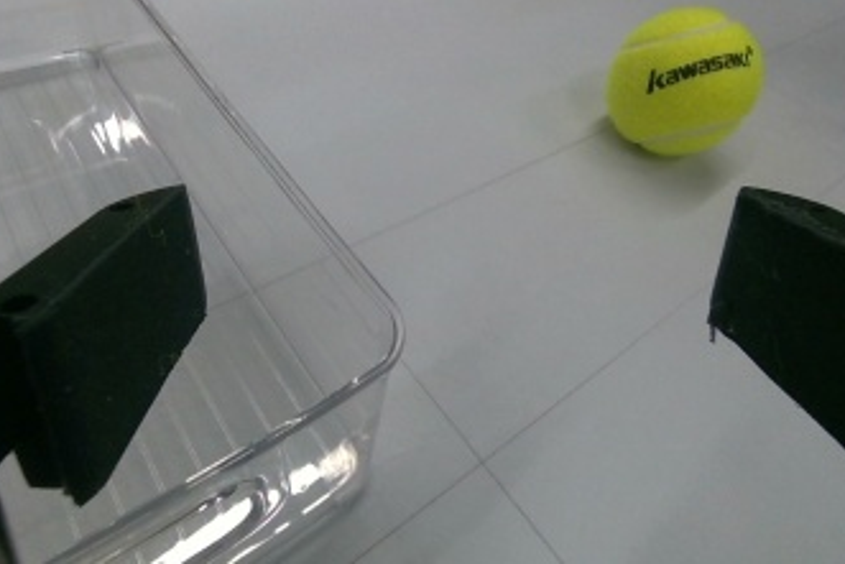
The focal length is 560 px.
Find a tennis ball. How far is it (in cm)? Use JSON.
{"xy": [685, 80], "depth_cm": 23.3}
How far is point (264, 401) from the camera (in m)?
0.162
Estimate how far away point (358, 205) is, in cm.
22.3
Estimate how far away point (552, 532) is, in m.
0.152
